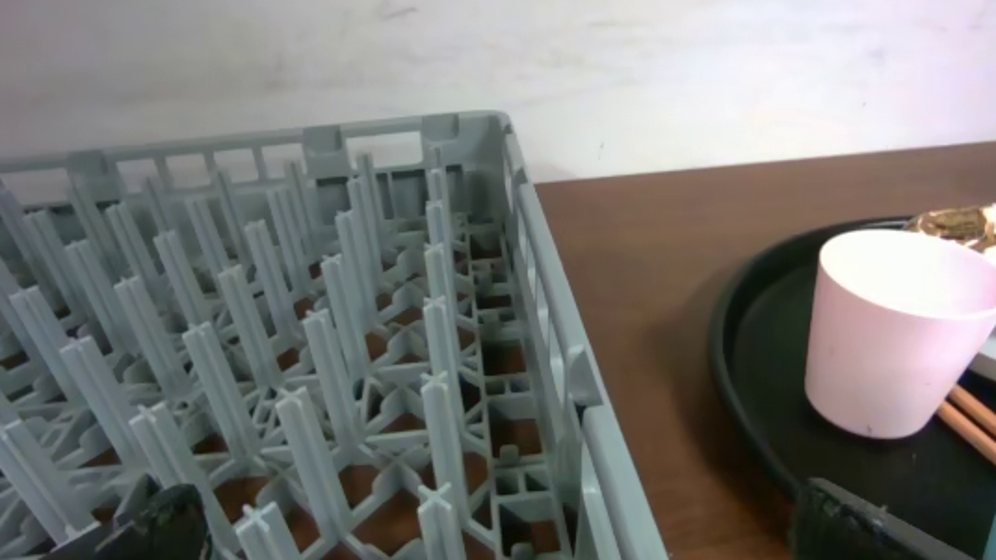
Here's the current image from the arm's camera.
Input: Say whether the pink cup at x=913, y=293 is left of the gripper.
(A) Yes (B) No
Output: B
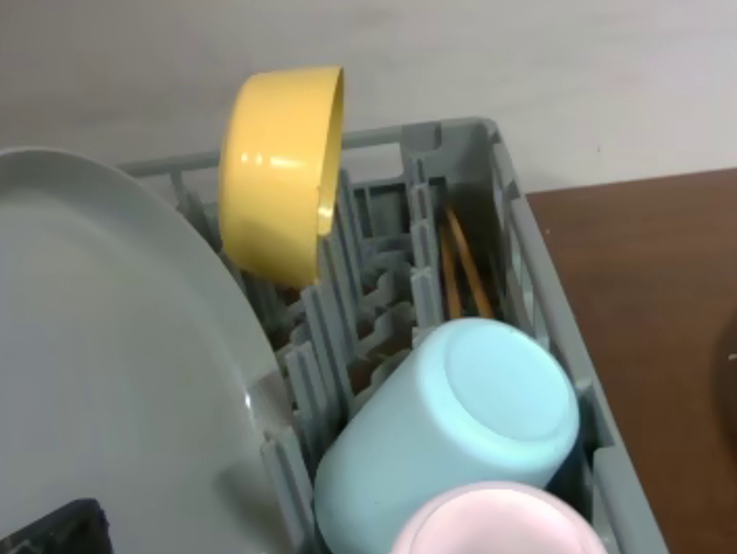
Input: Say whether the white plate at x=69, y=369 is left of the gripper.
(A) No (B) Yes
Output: B
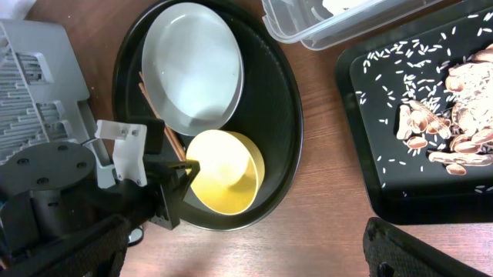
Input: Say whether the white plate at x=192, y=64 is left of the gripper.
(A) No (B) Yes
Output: B
